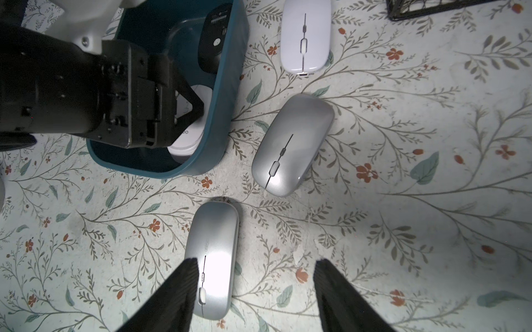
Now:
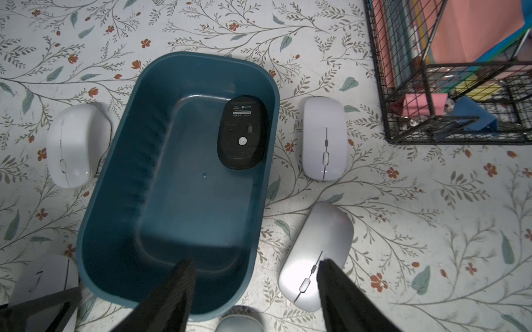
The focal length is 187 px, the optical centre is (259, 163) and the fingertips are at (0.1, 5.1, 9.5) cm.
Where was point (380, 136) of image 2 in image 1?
[381, 16]
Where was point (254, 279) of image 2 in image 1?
[233, 174]
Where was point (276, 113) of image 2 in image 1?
[242, 7]
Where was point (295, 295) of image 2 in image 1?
[266, 181]
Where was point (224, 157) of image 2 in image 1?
[203, 62]
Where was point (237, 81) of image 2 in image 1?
out of view
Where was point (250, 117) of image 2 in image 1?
[225, 20]
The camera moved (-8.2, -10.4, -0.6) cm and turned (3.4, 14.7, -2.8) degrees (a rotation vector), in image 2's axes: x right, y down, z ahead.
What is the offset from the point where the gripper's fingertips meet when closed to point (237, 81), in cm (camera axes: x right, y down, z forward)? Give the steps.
Same point in image 1: out of view, so can't triangulate
Estimated depth ≈ 23.8 cm
Right of the camera ≈ -2.7 cm
Down from the camera ≈ -9.8 cm
From the fingertips = (right, down, depth) - fingertips = (-2.7, -9.8, 23.8) - (0.1, 5.1, 9.5) = (-2.8, -14.9, 14.3) cm
Would the fingertips close on that exact spot? no
